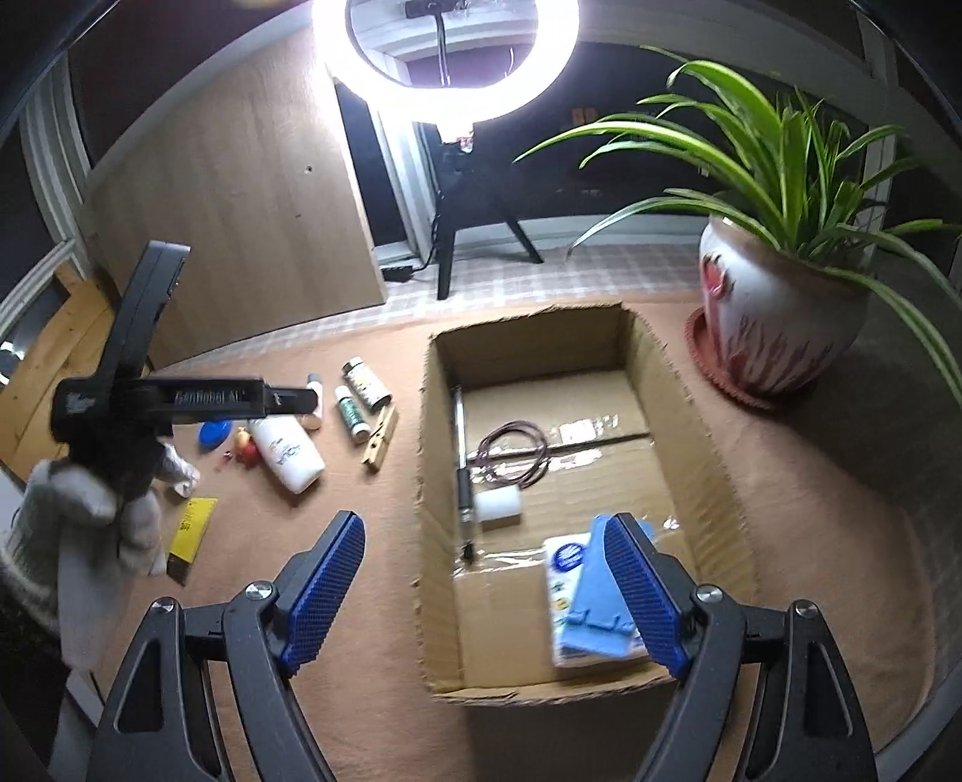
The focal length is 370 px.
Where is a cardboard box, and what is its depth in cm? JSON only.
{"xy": [586, 373], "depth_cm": 31.0}
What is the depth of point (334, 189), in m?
0.36
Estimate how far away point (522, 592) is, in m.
0.21
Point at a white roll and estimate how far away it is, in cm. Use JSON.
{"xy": [499, 506], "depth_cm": 24.0}
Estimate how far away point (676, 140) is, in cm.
13.1
